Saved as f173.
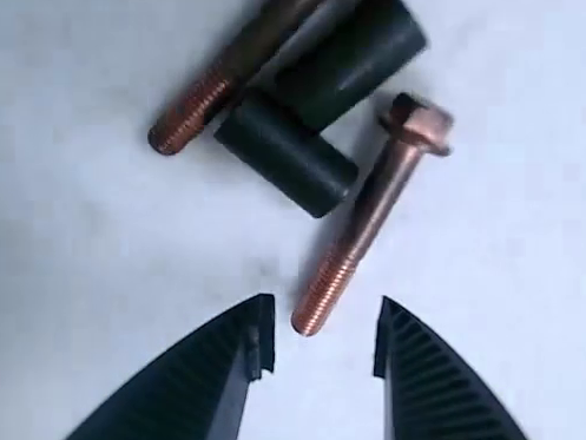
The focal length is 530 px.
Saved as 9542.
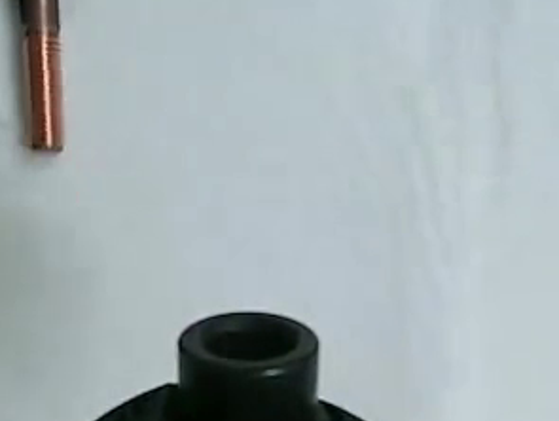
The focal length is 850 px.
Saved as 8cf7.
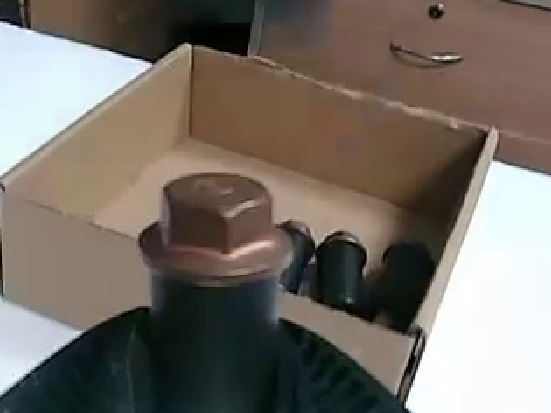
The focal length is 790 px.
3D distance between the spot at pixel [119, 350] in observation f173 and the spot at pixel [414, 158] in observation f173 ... 11 cm.
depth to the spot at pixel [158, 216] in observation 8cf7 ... 35 cm.
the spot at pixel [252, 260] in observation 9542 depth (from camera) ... 22 cm.
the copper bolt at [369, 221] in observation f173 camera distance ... 15 cm.
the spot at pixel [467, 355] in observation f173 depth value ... 17 cm.
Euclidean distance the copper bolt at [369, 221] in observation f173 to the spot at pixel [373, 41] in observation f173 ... 5 cm.
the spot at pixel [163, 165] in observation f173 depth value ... 16 cm.
